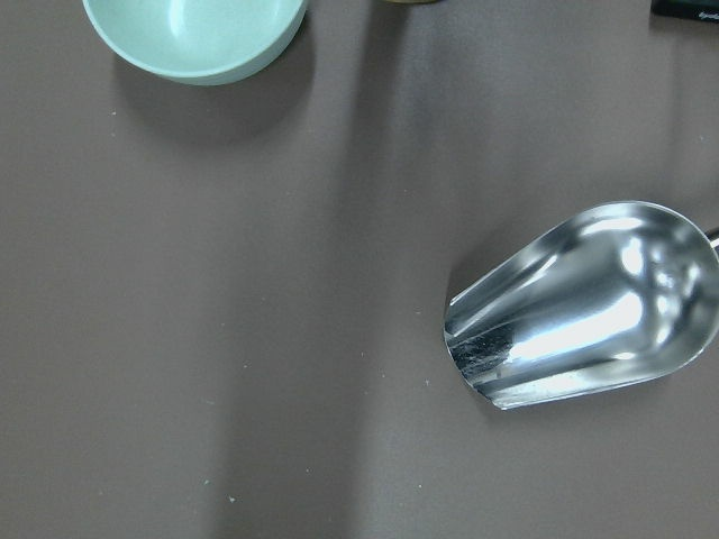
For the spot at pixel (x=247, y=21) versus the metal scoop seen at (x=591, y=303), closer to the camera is the metal scoop seen at (x=591, y=303).
